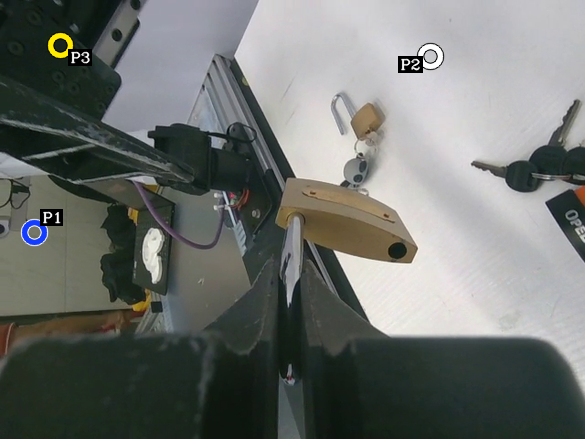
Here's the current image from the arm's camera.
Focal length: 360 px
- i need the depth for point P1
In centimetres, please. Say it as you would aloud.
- Two hundred fifty centimetres
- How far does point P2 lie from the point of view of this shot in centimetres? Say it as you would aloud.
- Thirty-two centimetres
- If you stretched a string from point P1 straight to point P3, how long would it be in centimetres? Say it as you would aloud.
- Two hundred ninety-one centimetres
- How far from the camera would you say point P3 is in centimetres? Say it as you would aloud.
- Sixteen centimetres
